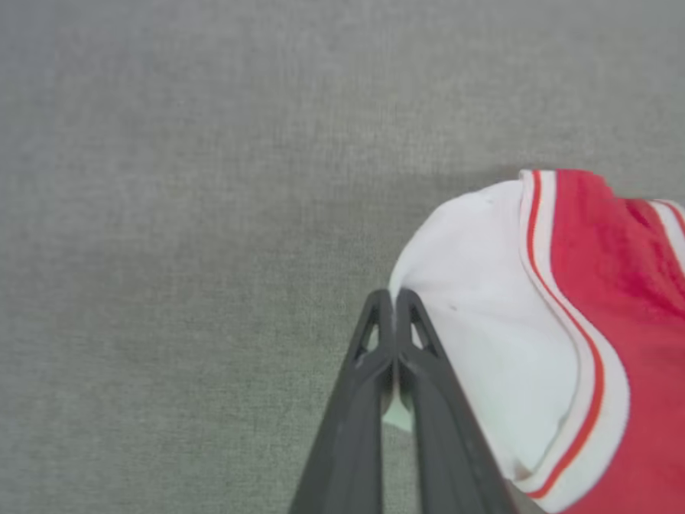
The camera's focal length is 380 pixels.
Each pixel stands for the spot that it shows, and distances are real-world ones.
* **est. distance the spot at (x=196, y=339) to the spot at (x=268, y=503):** 8.1 centimeters.
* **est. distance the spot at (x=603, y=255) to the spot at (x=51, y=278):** 25.6 centimeters.
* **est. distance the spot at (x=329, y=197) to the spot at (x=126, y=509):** 16.8 centimeters.
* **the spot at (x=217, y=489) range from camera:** 17.6 centimeters.
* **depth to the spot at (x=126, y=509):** 17.7 centimeters.
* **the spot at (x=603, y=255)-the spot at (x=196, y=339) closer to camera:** The spot at (x=603, y=255).
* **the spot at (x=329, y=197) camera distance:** 19.9 centimeters.
